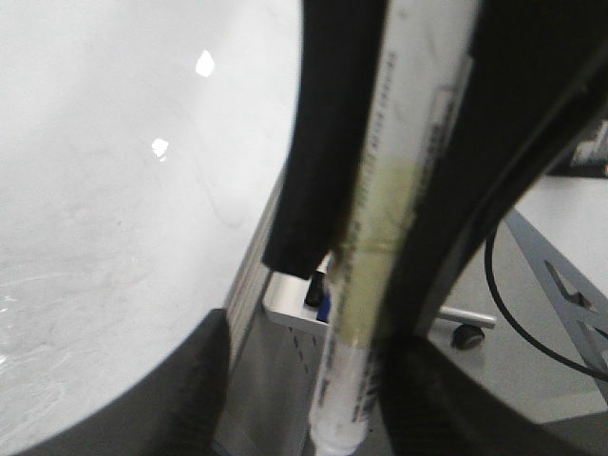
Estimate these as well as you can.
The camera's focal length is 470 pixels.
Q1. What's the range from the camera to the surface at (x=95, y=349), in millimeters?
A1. The depth is 217 millimeters.

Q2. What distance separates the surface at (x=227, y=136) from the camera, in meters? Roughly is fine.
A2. 0.30 meters.

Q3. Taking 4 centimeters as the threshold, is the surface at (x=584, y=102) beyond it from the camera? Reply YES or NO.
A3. YES

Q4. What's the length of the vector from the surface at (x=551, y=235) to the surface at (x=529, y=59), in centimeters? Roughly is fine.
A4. I get 36 centimeters.

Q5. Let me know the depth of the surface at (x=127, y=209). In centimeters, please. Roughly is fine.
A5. Depth: 25 centimeters.

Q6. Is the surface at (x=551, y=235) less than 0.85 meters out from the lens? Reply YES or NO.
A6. YES

